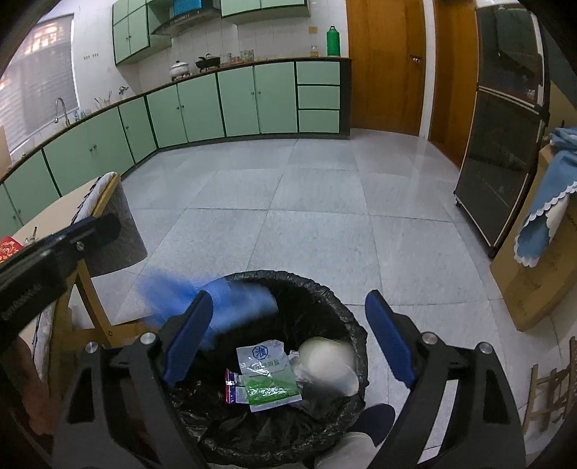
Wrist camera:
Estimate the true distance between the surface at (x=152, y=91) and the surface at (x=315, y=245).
The distance is about 2326 mm.
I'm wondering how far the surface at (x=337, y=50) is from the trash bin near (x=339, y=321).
~2092 mm
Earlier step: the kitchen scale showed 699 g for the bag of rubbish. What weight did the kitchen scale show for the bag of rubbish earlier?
The scale showed 699 g.
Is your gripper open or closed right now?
My gripper is open.
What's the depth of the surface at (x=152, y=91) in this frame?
The camera is 1611 mm from the surface at (x=152, y=91).
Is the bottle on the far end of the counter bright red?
No, the bottle on the far end of the counter is green.
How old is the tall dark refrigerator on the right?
Can't tell from a photo.
